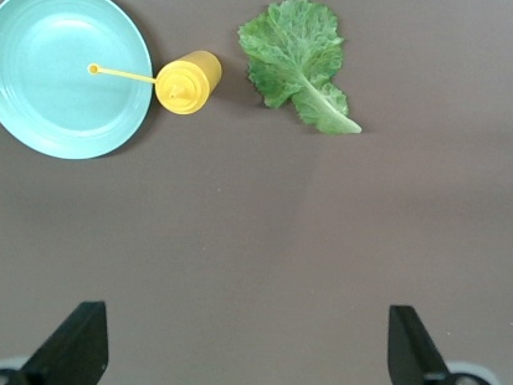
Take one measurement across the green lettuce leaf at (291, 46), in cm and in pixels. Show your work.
Actual size ≈ 13.9 cm
Edges: (283, 1), (307, 123)
Size in the image = sqrt((307 - 283)^2 + (123 - 1)^2) = 124 px
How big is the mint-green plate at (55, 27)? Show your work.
Actual size ≈ 19.8 cm
Edges: (0, 5), (130, 135)
Size in the image = sqrt((130 - 0)^2 + (135 - 5)^2) = 184 px
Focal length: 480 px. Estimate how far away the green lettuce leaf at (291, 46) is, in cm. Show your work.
Distance from the camera = focal length * actual size / size in the image = 480 * 13.9 / 124 = 53.8 cm
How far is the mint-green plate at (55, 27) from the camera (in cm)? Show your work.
Distance from the camera = focal length * actual size / size in the image = 480 * 19.8 / 184 = 51.7 cm
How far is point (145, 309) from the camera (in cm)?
64.0
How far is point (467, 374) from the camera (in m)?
0.110
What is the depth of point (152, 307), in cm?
63.9
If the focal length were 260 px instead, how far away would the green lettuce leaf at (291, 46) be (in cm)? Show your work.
Distance from the camera = focal length * actual size / size in the image = 260 * 13.9 / 124 = 29.1 cm
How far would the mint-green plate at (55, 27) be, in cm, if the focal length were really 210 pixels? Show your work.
Distance from the camera = focal length * actual size / size in the image = 210 * 19.8 / 184 = 22.6 cm
